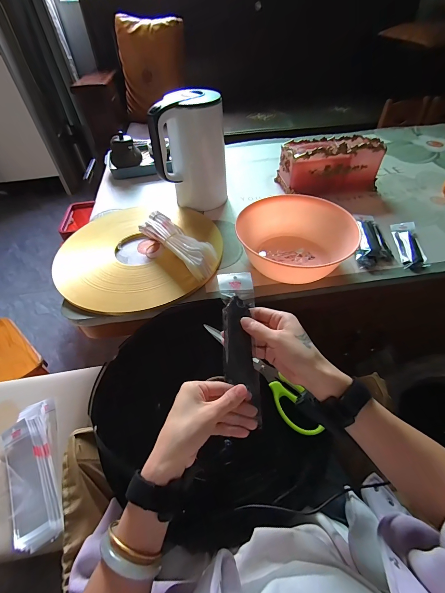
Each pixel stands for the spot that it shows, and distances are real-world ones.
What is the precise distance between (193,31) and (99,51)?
617 millimetres

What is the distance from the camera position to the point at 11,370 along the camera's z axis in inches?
30.59

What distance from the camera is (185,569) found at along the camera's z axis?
1.145 feet

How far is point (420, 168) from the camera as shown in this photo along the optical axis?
0.88m

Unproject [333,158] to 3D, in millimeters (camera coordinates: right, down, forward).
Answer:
(294, -367, 730)

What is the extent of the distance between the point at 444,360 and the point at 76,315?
894mm

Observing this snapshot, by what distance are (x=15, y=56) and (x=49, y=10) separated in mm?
308

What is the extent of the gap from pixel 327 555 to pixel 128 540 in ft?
0.74

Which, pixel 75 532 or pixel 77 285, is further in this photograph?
pixel 77 285

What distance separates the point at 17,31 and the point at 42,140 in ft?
1.74

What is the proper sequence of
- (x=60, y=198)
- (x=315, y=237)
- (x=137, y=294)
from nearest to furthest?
(x=137, y=294) < (x=315, y=237) < (x=60, y=198)

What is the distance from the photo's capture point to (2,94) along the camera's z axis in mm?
1573

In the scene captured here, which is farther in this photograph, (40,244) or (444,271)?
(40,244)

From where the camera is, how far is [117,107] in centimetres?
153.9

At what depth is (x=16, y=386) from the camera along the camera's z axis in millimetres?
627

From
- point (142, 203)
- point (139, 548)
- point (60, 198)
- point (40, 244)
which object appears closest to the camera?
point (139, 548)

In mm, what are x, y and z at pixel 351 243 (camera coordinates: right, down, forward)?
(267, -110, 567)

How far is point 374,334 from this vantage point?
0.76 meters

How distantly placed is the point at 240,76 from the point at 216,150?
1.55 m

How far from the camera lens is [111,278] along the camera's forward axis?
59.1 cm

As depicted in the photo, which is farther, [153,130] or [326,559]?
[153,130]

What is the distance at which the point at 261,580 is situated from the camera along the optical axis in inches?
11.80

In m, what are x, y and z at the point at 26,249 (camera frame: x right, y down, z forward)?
(-1.134, -0.273, 1.590)
